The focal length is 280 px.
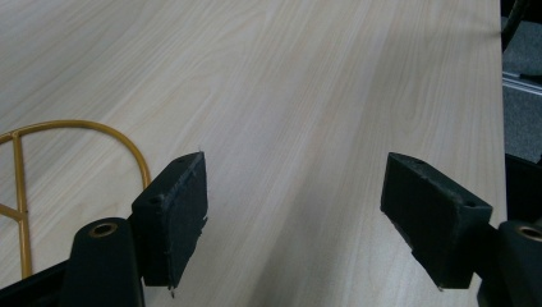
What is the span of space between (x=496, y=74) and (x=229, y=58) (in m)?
0.244

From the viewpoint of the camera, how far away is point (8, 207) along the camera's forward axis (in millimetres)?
167

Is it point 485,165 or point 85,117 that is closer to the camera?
point 485,165

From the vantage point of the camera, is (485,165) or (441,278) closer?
(441,278)

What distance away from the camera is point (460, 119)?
0.727 feet

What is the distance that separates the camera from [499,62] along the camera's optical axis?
0.258 metres

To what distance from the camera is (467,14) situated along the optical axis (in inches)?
11.74

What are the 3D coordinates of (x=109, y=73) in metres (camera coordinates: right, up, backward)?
(-0.146, 0.072, -0.249)

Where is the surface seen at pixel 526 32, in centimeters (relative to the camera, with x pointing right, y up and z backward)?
(129.6, 61.6, -140.5)

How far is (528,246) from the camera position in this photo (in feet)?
0.194

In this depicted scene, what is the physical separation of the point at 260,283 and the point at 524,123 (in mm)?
1377

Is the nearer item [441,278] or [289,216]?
[441,278]

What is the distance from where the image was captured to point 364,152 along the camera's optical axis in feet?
0.670

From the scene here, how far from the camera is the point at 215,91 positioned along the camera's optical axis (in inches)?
9.33

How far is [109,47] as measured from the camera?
0.875 feet

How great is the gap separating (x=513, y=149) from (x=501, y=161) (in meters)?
1.096

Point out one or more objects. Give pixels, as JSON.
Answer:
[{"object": "curved gold wire", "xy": [81, 124]}]

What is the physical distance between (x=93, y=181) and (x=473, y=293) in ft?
0.802
